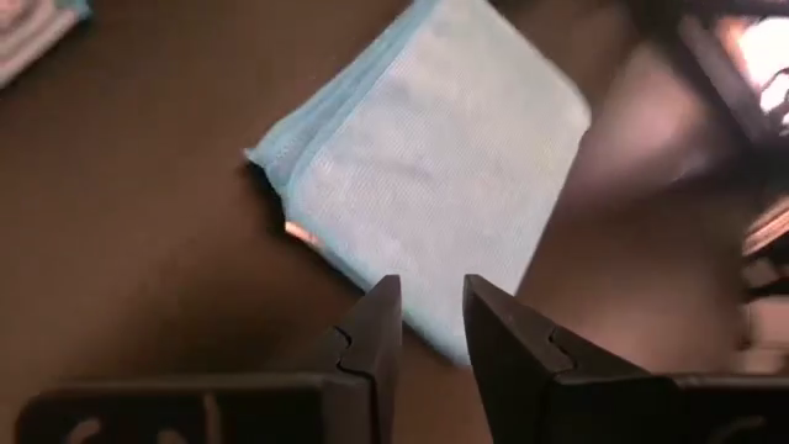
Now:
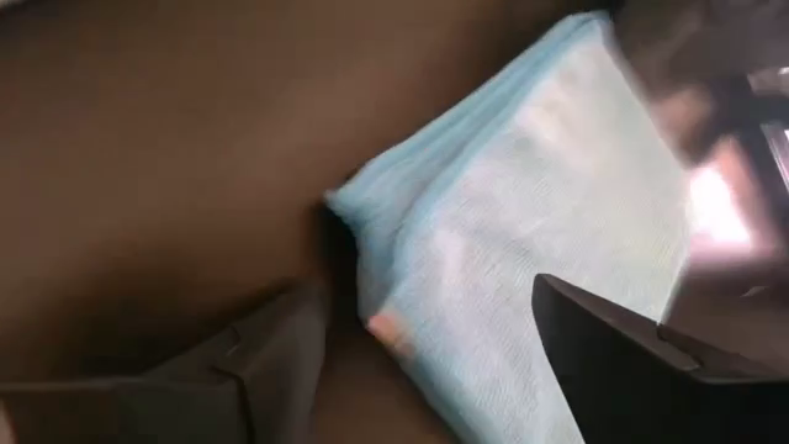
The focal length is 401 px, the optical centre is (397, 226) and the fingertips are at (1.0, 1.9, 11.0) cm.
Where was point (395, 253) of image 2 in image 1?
[293, 182]
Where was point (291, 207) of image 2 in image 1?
[227, 166]
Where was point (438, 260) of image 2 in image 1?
[329, 184]
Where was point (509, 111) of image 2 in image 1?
[385, 65]
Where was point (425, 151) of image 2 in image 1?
[317, 109]
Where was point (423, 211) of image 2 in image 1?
[311, 153]
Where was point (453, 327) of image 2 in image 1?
[349, 225]
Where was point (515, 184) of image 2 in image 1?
[396, 122]
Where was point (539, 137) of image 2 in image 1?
[415, 81]
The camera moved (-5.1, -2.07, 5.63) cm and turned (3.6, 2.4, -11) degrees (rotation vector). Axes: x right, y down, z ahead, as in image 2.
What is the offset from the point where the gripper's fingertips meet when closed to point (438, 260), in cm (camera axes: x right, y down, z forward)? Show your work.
In image 1: (329, 184)
Lens distortion: small
With the camera's turn undone = (329, 184) rotated by (-3.6, -2.4, 11) degrees = (319, 195)
Disparity in x = 319 - 438 = -119 px
Pixels from centre = 319 - 397 = -78 px
Depth = (focal length * move right - pixels from centre * move ahead) / disparity = (401 * (-5.1) - (-78) * 5.63) / (-119) = (-2045.1 - (-439.14)) / (-119) = -1605.96 / (-119) = 13.5 cm
Right of the camera = (x - centre x) * depth / focal length = (438 - 397) * 13.5 / 401 = 1.4 cm
Down from the camera = (y - centre y) * depth / focal length = (260 - 226) * 13.5 / 401 = 1.1 cm
From the fingertips = (right, down, depth) - fingertips = (1.4, 1.1, 13.5) - (1.0, 1.9, 11.0) = (0.4, -0.8, 2.5) cm
Between the fingers? no
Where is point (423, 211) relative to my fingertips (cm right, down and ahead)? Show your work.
In image 1: (311, 153)
Lens distortion: small
With the camera's turn undone = (311, 153) rotated by (-3.6, -2.4, 11) degrees = (308, 161)
Disparity in x = 308 - 423 = -115 px
Pixels from centre = 308 - 397 = -89 px
Depth = (focal length * move right - pixels from centre * move ahead) / disparity = (401 * (-5.1) - (-89) * 5.63) / (-115) = (-2045.1 - (-501.07)) / (-115) = -1544.03 / (-115) = 13.4 cm
Right of the camera = (x - centre x) * depth / focal length = (423 - 397) * 13.4 / 401 = 0.9 cm
Down from the camera = (y - centre y) * depth / focal length = (211 - 226) * 13.4 / 401 = -0.5 cm
From the fingertips = (right, down, depth) - fingertips = (0.9, -0.5, 13.4) - (1.0, 1.9, 11.0) = (-0.1, -2.4, 2.4) cm
Between the fingers? no
